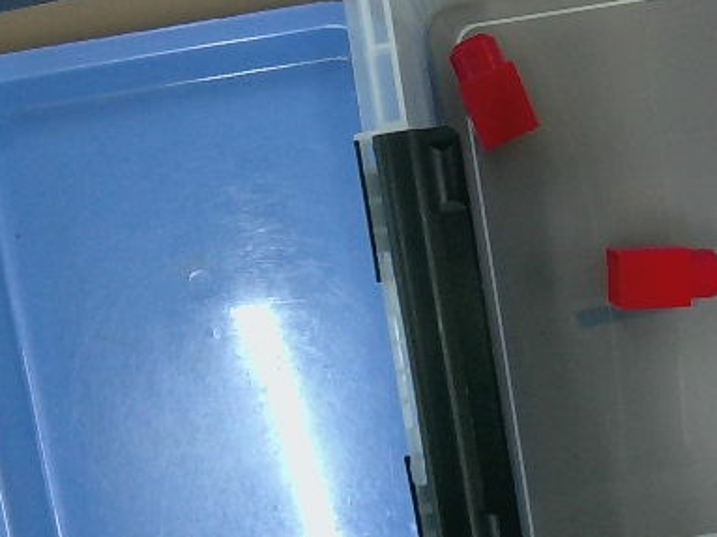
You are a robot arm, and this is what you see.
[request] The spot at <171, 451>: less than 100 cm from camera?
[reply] Yes.
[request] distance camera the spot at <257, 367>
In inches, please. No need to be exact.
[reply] 20 in.
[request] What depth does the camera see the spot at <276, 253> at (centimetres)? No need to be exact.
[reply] 49 cm.
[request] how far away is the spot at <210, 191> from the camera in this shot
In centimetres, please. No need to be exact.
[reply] 49 cm.
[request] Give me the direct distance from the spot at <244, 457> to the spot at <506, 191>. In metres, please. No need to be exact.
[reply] 0.21 m.
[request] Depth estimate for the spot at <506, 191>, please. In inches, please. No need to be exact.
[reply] 19 in.
